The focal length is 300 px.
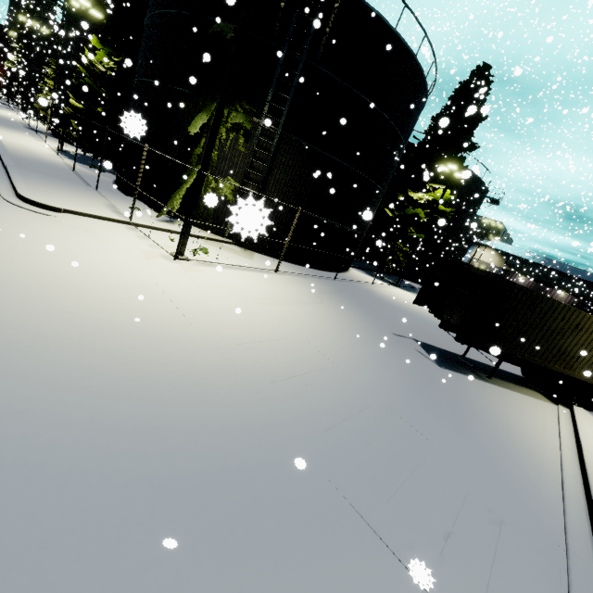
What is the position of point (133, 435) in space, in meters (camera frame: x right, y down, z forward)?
(-2.13, 1.81, 3.88)

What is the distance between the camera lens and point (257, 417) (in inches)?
198

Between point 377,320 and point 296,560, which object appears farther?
point 377,320

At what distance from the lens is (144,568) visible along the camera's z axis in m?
2.72

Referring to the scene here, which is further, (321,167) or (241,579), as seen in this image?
(321,167)

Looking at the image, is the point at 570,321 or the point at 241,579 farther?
the point at 570,321

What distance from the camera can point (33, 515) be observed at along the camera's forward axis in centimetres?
277

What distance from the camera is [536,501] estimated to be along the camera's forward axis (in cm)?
582

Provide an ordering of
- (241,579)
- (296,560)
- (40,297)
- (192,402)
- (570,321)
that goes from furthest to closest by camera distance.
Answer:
(570,321) → (40,297) → (192,402) → (296,560) → (241,579)

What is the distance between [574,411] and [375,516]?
1194 cm

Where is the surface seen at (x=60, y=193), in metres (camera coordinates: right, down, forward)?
(-9.48, -4.15, 11.91)

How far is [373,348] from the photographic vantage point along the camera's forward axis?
10.1 meters

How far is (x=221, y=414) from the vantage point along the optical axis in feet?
15.7

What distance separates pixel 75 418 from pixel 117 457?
0.81m

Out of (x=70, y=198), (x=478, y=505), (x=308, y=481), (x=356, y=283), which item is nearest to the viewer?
(x=308, y=481)

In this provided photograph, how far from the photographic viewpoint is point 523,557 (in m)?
4.47

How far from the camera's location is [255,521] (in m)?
3.48

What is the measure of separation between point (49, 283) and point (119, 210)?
308 inches

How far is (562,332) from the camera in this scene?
1093 centimetres

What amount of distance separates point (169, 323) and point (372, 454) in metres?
4.94

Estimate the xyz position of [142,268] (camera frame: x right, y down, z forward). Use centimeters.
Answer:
(-462, -85, 888)

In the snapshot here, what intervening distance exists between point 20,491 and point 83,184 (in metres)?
17.1

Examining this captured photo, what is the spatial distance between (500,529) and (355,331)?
6.76 m
